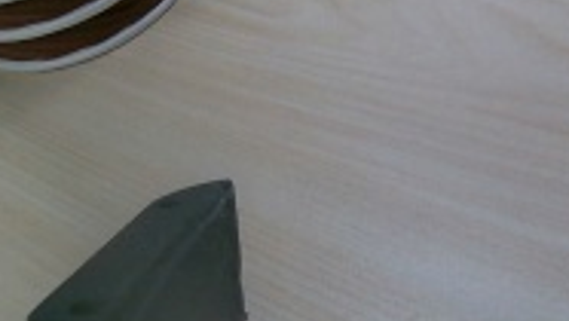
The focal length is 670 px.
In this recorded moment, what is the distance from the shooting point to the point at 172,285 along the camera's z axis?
0.082m

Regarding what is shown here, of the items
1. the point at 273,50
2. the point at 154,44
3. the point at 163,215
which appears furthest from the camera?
the point at 154,44

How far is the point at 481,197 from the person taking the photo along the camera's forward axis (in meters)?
0.162

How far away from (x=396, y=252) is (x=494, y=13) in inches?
3.36

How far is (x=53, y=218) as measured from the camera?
204 mm

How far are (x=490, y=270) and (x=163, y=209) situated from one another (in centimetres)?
8.5

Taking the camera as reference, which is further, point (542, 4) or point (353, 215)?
point (542, 4)

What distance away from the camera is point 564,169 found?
15.8 cm

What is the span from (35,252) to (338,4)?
11.6 cm

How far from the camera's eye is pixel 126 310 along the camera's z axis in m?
0.073

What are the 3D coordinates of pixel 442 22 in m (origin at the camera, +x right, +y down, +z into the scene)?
(0.049, -0.043, 0.202)

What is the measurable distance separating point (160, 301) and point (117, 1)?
17.4cm

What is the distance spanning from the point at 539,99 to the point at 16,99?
17.0cm

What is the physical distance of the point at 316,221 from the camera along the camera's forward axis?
0.174m

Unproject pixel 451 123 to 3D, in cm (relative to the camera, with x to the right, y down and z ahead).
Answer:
(4.6, -1.0, 17.8)

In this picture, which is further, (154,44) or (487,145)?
(154,44)

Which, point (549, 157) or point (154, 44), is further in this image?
point (154, 44)

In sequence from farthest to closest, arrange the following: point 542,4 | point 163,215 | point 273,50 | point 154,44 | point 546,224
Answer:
point 154,44 → point 273,50 → point 542,4 → point 546,224 → point 163,215

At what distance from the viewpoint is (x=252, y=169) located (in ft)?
0.627

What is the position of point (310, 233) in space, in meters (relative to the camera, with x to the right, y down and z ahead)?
(0.007, 0.019, 0.172)

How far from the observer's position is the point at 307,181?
0.182m

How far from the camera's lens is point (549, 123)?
16.7cm

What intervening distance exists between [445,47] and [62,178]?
119 mm
